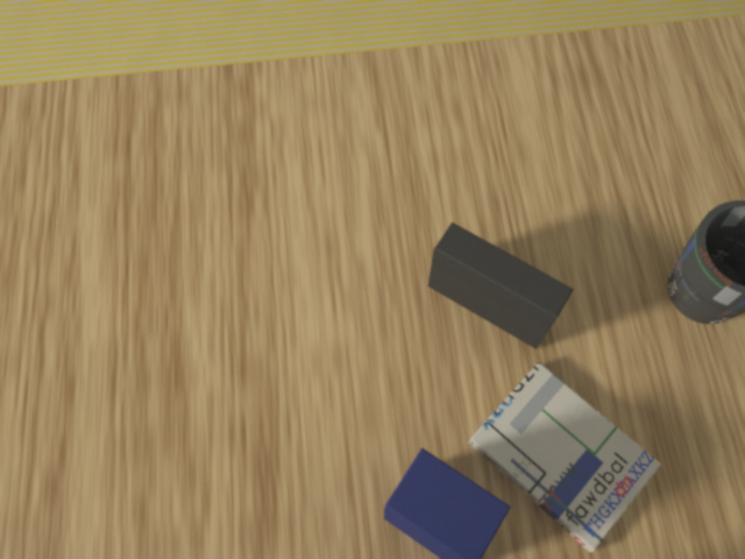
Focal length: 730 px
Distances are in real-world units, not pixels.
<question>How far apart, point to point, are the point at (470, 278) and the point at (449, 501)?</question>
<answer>Around 10.2 cm</answer>
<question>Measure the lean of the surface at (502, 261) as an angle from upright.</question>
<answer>Around 90 degrees</answer>
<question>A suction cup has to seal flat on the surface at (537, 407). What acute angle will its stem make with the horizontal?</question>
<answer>Around 90 degrees</answer>
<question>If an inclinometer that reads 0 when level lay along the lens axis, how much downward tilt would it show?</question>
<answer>Around 67 degrees</answer>
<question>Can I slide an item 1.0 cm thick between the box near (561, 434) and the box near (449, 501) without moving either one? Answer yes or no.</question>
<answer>Yes</answer>
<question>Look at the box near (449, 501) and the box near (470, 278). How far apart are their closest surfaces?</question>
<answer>Around 8.0 cm</answer>
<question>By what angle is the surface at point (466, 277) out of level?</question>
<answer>Around 90 degrees</answer>
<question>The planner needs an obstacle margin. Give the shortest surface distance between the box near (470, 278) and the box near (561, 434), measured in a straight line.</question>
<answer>Around 0.8 cm</answer>
